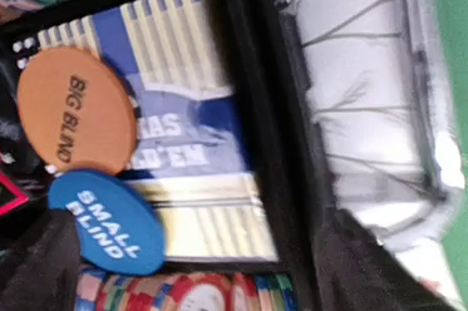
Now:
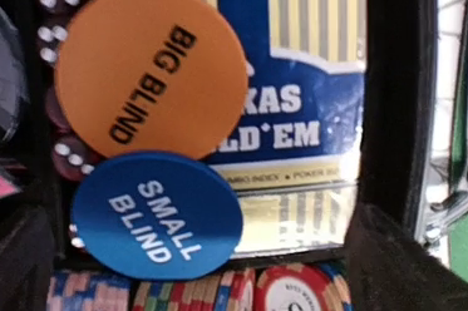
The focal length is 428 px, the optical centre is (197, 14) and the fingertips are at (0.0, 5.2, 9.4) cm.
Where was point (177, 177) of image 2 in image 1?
[102, 188]
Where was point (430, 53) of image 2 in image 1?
[269, 75]
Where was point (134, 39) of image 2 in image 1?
[51, 88]
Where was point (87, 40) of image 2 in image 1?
[28, 92]
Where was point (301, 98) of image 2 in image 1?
[179, 123]
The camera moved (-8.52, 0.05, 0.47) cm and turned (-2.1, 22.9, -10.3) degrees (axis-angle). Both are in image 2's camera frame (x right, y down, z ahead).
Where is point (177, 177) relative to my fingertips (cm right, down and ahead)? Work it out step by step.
Same point in image 1: (102, 188)
Lens distortion: noticeable, but triangulation still works here
With the camera's turn undone = (102, 188) rotated by (2.1, -22.9, 10.3) degrees = (-141, 164)
Shift in x = -141 - 177 = -318 px
Pixels from centre = -141 - 197 = -338 px
Depth = (focal length × move right - pixels from centre × move ahead) / shift = (428 × (-8.52) - (-338) × 0.47) / (-318) = (-3646.56 - (-158.86)) / (-318) = -3487.7 / (-318) = 11.0 cm
Right of the camera ≈ -0.5 cm
Down from the camera ≈ 4.4 cm
Offset = (right, down, depth) - fingertips = (-0.5, 4.4, 11.0) - (0.0, 5.2, 9.4) = (-0.5, -0.8, 1.6) cm
Is that point where the fingertips would close? no
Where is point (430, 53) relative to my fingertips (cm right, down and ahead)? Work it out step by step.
Same point in image 1: (269, 75)
Lens distortion: noticeable, but triangulation still works here
With the camera's turn undone = (269, 75) rotated by (2.1, -22.9, 10.3) degrees = (85, 56)
Shift in x = 85 - 430 = -345 px
Pixels from centre = 85 - 197 = -112 px
Depth = (focal length × move right - pixels from centre × move ahead) / shift = (428 × (-8.52) - (-112) × 0.47) / (-345) = (-3646.56 - (-52.64)) / (-345) = -3593.92 / (-345) = 10.4 cm
Right of the camera ≈ 6.3 cm
Down from the camera ≈ 1.0 cm
Offset = (right, down, depth) - fingertips = (6.3, 1.0, 10.4) - (0.0, 5.2, 9.4) = (6.3, -4.2, 1.0) cm
Is that point where the fingertips would close? no
